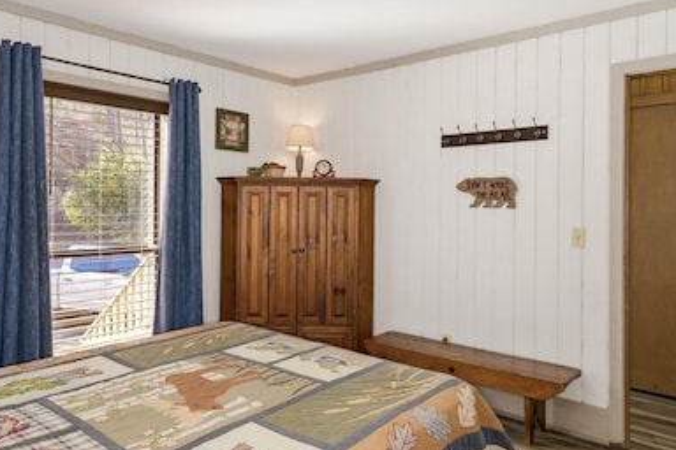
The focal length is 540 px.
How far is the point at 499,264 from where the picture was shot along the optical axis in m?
3.80

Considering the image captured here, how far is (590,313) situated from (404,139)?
1.75 meters

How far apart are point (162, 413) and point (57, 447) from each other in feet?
1.24

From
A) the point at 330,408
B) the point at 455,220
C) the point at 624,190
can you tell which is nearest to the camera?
the point at 330,408

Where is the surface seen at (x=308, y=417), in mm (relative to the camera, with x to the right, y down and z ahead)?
(-110, 688, 1936)

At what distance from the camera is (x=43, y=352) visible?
9.71 feet

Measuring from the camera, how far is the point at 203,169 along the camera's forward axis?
4044 mm

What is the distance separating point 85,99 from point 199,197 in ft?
3.33

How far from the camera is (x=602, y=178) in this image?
134 inches

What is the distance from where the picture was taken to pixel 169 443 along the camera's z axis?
167cm

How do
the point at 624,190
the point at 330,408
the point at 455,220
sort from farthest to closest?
the point at 455,220
the point at 624,190
the point at 330,408

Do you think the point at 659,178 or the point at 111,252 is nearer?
the point at 111,252

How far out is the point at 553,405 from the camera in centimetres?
362

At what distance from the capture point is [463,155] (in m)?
3.94

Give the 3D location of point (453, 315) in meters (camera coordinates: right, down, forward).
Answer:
(0.82, 0.65, 4.01)

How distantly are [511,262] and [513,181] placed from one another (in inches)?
21.3

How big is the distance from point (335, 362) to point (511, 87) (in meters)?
2.25

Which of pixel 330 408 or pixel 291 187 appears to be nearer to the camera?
pixel 330 408

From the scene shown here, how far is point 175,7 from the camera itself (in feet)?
10.1

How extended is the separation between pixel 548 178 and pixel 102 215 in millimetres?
2941

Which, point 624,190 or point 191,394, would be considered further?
point 624,190

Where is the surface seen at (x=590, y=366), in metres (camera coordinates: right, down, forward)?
(1.52, 0.86, 3.47)

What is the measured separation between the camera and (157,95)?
3.73 m
